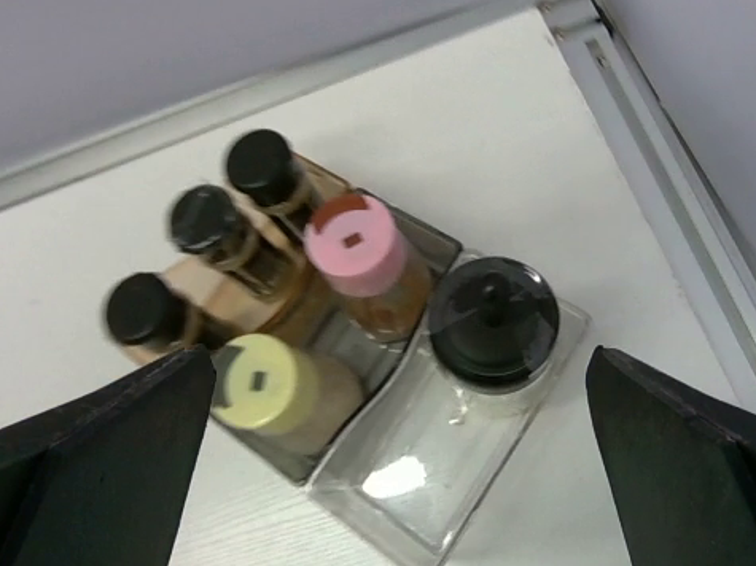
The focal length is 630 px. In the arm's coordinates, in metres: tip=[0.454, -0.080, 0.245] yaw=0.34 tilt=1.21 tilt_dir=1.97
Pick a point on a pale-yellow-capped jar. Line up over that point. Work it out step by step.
Pale-yellow-capped jar: pixel (260, 377)
Going straight down, the gripper lands at: (471, 444)
Offset right in the image ≈ -0.093 m
Offset up in the image ≈ 0.024 m
Image right, in the arm's axes = (cos(yaw), sin(yaw)) = (cos(0.34), sin(0.34)) = (0.943, 0.333)
Image up, in the arm's axes = (-sin(yaw), cos(yaw)) = (-0.333, 0.943)
Move = offset right × image right + offset up × image up = -0.093 × (0.943, 0.333) + 0.024 × (-0.333, 0.943) = (-0.096, -0.008) m
New position = tip + move = (0.454, -0.080) + (-0.096, -0.008) = (0.358, -0.088) m
Length of the move = √((-0.096)² + (-0.008)²) = 0.096 m
Lined up before moving (within 0.02 m)? 0.096 ≥ 0.02, so no
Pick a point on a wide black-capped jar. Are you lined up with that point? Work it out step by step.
Wide black-capped jar: pixel (492, 323)
Going straight down, the gripper lands at: (471, 444)
Offset right in the image ≈ 0.019 m
Offset up in the image ≈ 0.043 m
Image right, in the arm's axes = (cos(yaw), sin(yaw)) = (cos(0.34), sin(0.34)) = (0.943, 0.333)
Image up, in the arm's axes = (-sin(yaw), cos(yaw)) = (-0.333, 0.943)
Move = offset right × image right + offset up × image up = 0.019 × (0.943, 0.333) + 0.043 × (-0.333, 0.943) = (0.004, 0.047) m
New position = tip + move = (0.454, -0.080) + (0.004, 0.047) = (0.458, -0.033) m
Length of the move = √(0.004² + 0.047²) = 0.047 m
Lined up (within 0.02 m)? 0.047 ≥ 0.02, so no
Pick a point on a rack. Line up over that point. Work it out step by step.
Rack: pixel (425, 520)
Going straight down, the gripper lands at: (471, 444)
Offset right in the image ≈ -0.029 m
Offset up in the image ≈ -0.044 m
Image right, in the arm's axes = (cos(yaw), sin(yaw)) = (cos(0.34), sin(0.34)) = (0.943, 0.333)
Image up, in the arm's axes = (-sin(yaw), cos(yaw)) = (-0.333, 0.943)
Move = offset right × image right + offset up × image up = -0.029 × (0.943, 0.333) + (-0.044) × (-0.333, 0.943) = (-0.013, -0.051) m
New position = tip + move = (0.454, -0.080) + (-0.013, -0.051) = (0.441, -0.131) m
Length of the move = √((-0.013)² + (-0.051)²) = 0.053 m
Lined up before moving (within 0.02 m)? 0.053 ≥ 0.02, so no
